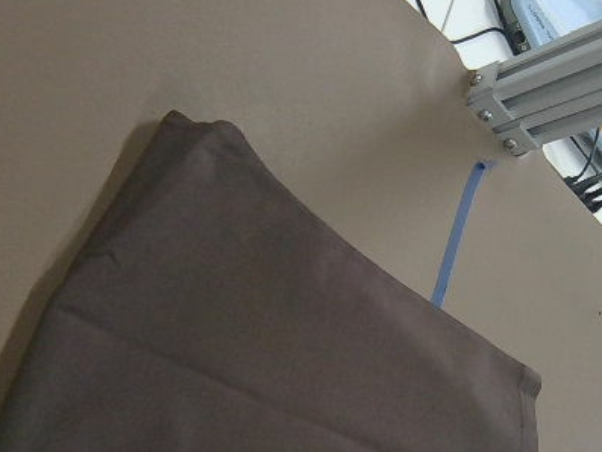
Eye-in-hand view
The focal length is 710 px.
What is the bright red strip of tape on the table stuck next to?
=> The strip is blue, not red; it's near the metal frame.
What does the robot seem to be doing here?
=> It seems to be handling or folding a piece of fabric on a table.
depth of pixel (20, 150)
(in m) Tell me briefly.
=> Approximately 0.307 metres.
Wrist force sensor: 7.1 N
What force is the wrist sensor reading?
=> The wrist sensor is reading 7.1 N.
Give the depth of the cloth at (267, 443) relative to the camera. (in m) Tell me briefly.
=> Close to 0.348 metres.
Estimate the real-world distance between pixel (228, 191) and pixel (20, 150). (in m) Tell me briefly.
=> Around 0.097 metres, point to point.
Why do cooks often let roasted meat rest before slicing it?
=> Resting helps the meat keep more of its juices when it is cut.
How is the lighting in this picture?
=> Rather dim and soft
